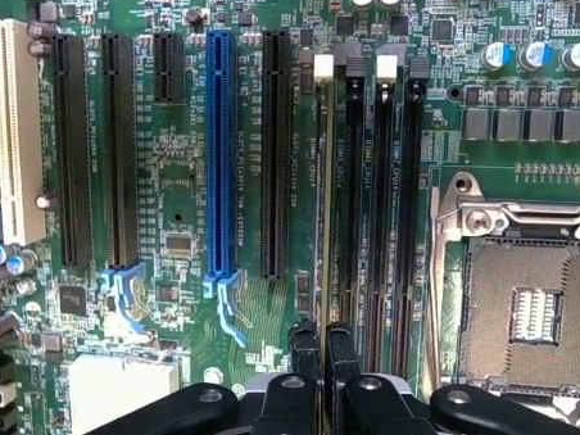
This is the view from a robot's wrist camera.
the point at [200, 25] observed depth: 185 millimetres
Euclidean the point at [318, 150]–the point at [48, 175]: 111 millimetres
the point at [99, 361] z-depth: 211 millimetres
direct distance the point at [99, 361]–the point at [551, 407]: 177 millimetres
